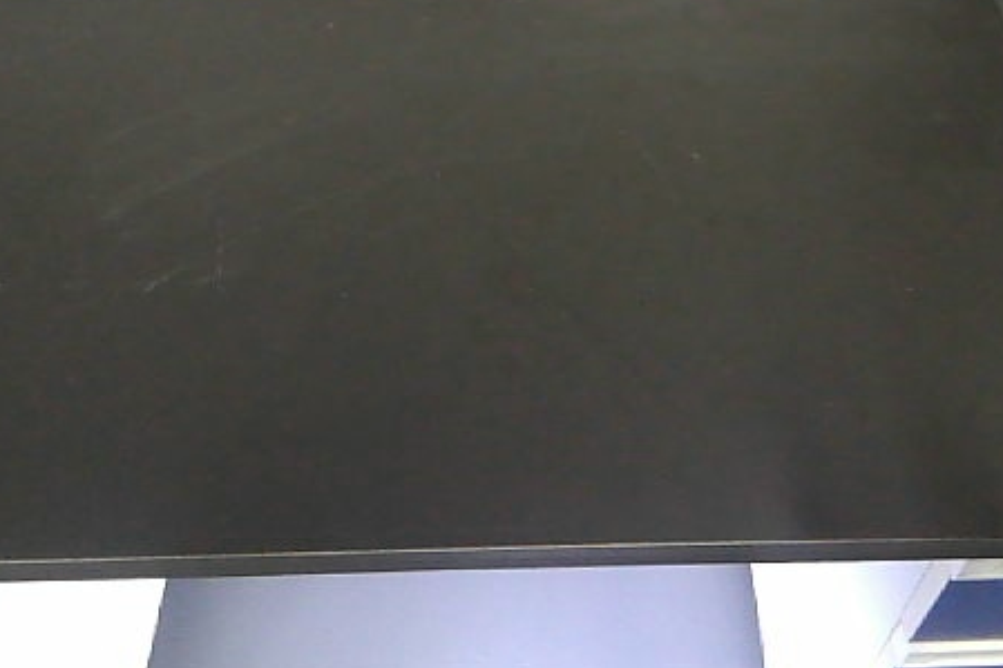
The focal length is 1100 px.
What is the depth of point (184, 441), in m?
0.589
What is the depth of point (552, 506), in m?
0.561
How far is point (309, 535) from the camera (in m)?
0.550
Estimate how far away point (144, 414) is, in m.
0.601
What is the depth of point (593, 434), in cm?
58.9
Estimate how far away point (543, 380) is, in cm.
61.3
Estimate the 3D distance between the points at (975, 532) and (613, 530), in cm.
18.4
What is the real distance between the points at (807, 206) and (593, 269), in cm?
14.2
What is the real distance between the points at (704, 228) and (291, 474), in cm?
28.1
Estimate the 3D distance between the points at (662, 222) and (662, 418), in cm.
14.2
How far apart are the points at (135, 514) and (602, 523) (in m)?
0.238
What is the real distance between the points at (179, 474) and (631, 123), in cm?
35.9
